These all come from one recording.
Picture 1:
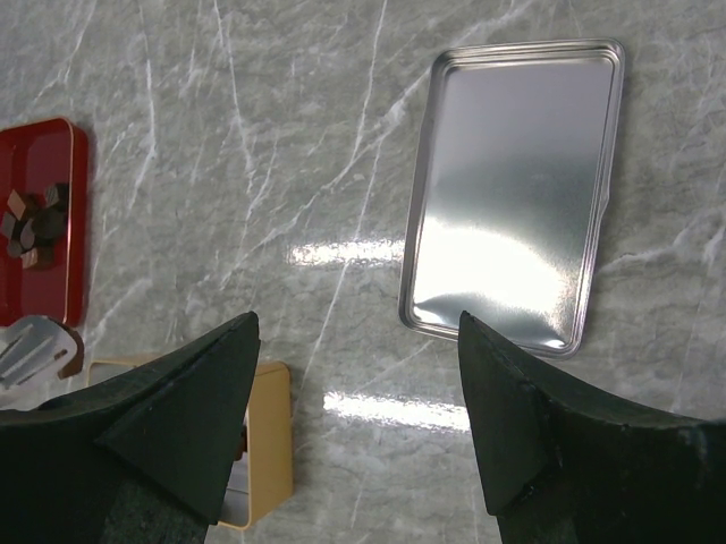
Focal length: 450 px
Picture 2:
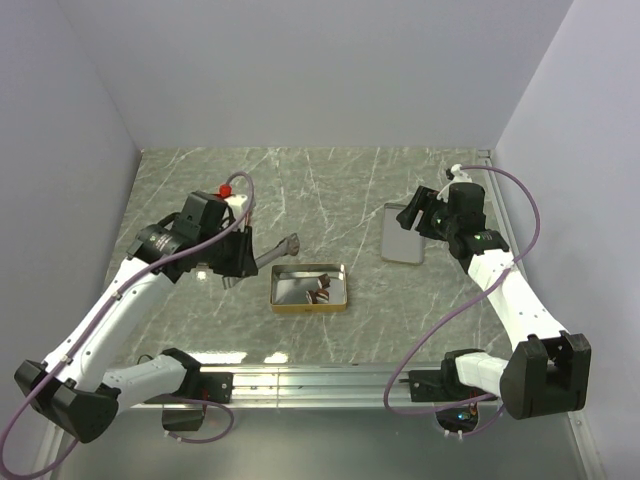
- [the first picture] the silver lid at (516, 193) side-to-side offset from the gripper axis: right: 98 mm
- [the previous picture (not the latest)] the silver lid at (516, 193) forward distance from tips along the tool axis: 143 mm
